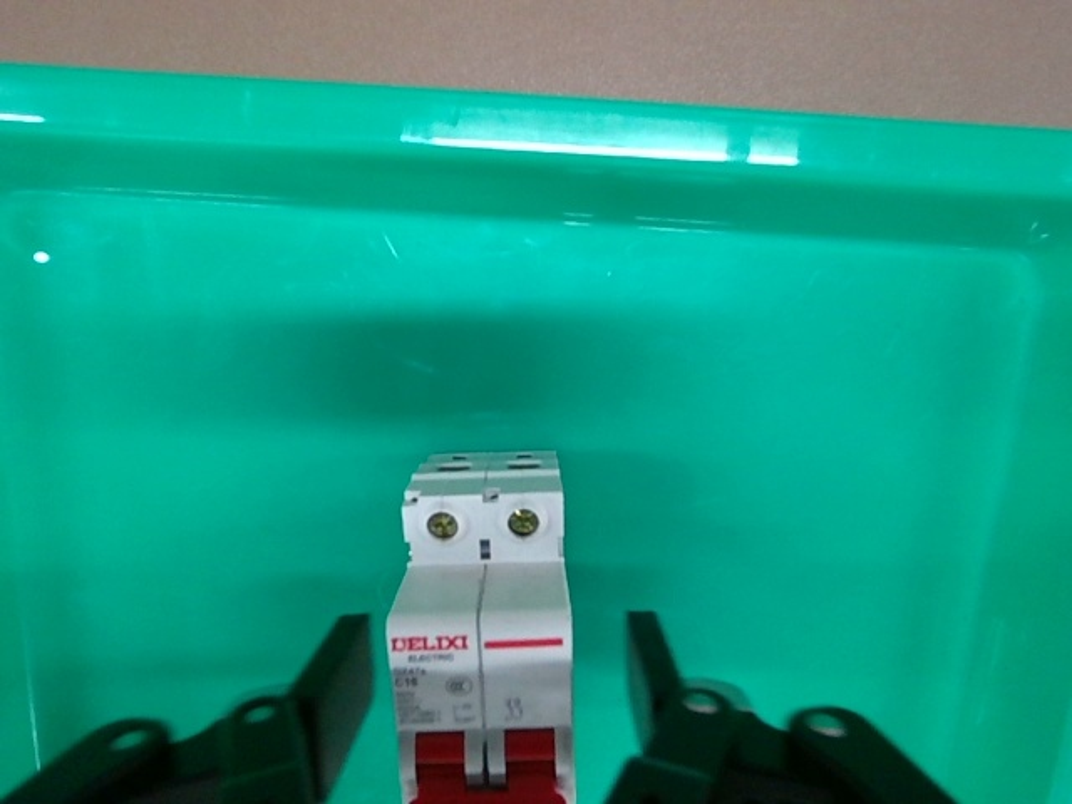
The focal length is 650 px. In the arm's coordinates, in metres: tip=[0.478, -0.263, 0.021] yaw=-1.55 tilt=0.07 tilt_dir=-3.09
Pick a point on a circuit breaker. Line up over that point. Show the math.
Circuit breaker: at (483, 630)
Spot straight below the gripper: (497, 640)
Error right in the picture: about -0.001 m
Error up in the picture: about 0.023 m
Picture right, in the arm's axes = (cos(yaw), sin(yaw)) = (cos(-1.55), sin(-1.55)) = (0.021, -1.000)
Picture up, in the arm's axes = (-sin(yaw), cos(yaw)) = (1.000, 0.021)
Move = error right * picture right + error up * picture up = -0.001 * (0.021, -1.000) + 0.023 * (1.000, 0.021) = (0.023, 0.001) m
Goal = tip + move = (0.478, -0.263) + (0.023, 0.001) = (0.501, -0.262) m
Length of the move = sqrt(0.023^2 + 0.001^2) = 0.023 m
Lined up to begin with (within 0.02 m)? 0.023 >= 0.02, so no
